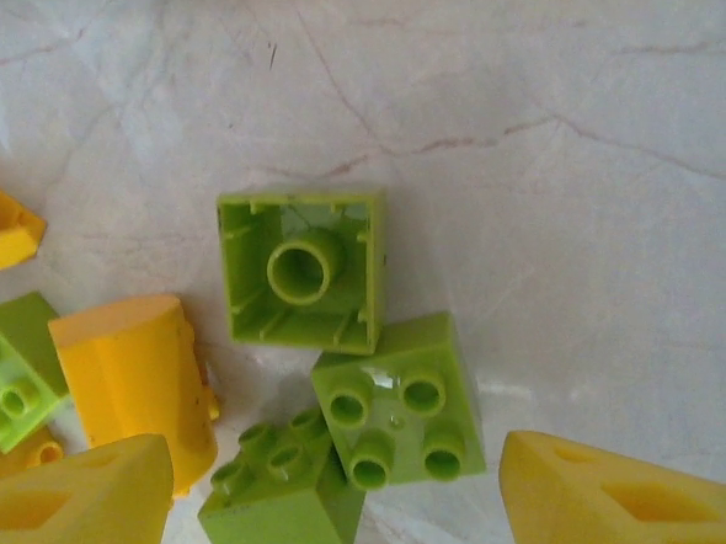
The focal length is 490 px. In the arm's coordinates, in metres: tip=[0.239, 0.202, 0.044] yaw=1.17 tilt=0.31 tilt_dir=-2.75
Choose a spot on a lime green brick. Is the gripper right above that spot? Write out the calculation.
Lime green brick: at (281, 508)
Going straight down, the gripper lands at: (346, 425)
Gap right in the image ≈ -0.013 m
Gap up in the image ≈ -0.016 m
Image right, in the arm's axes = (cos(yaw), sin(yaw)) = (cos(1.17), sin(1.17)) = (0.390, 0.921)
Image up, in the arm's axes = (-sin(yaw), cos(yaw)) = (-0.921, 0.390)
Move = gap right × image right + gap up × image up = -0.013 × (0.390, 0.921) + (-0.016) × (-0.921, 0.390) = (0.010, -0.018) m
New position = tip + move = (0.239, 0.202) + (0.010, -0.018) = (0.249, 0.184) m
Length of the move = √(0.010² + (-0.018)²) = 0.021 m
Lined up (within 0.02 m)? 0.021 ≥ 0.02, so no
